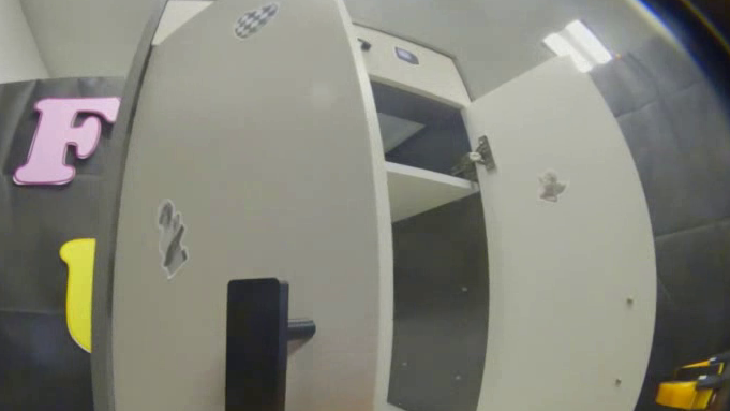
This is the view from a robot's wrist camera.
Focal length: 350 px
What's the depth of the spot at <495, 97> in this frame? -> 556 mm or so.
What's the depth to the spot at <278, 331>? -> It's about 103 mm away.
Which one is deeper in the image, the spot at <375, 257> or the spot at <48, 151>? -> The spot at <48, 151> lies farther out.
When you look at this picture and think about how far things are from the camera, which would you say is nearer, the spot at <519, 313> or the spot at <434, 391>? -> The spot at <519, 313> is the nearer one.
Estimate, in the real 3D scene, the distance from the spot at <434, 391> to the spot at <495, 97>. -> roughly 607 mm
